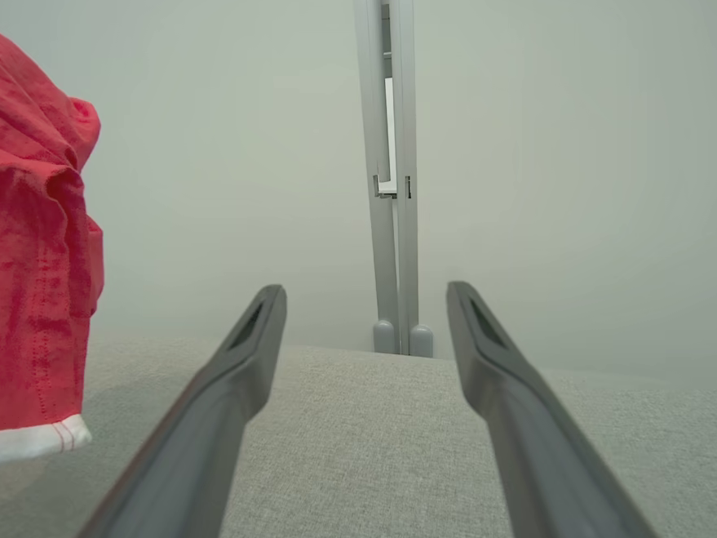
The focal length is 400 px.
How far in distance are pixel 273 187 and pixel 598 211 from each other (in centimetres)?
51.3

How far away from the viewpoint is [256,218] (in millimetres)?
740

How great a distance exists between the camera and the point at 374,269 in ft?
2.349

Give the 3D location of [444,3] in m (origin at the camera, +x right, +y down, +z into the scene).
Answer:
(0.116, -0.357, 0.533)

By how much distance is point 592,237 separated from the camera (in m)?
0.593

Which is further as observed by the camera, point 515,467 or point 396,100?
point 396,100

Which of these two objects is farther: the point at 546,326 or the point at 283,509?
the point at 546,326

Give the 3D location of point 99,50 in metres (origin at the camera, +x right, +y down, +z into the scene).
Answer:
(-0.464, -0.393, 0.695)

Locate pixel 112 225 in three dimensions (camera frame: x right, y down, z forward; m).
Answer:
(-0.519, -0.091, 0.833)

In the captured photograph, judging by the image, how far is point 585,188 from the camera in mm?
572

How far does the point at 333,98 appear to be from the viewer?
627 mm

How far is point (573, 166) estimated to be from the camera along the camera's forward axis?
566mm

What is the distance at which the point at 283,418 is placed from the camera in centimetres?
32.6

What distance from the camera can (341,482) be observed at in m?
0.263

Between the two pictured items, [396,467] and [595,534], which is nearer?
[595,534]

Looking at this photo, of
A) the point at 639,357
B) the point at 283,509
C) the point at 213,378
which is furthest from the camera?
the point at 639,357

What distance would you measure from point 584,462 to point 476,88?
588 mm

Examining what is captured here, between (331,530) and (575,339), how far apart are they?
561 mm

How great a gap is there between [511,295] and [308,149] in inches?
16.05

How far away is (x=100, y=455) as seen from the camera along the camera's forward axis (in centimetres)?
30.0

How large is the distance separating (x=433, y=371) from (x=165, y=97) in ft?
2.139

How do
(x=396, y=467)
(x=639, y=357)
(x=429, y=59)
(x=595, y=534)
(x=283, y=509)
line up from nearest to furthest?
(x=595, y=534) < (x=283, y=509) < (x=396, y=467) < (x=429, y=59) < (x=639, y=357)

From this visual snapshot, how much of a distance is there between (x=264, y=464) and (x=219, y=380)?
9.31 inches
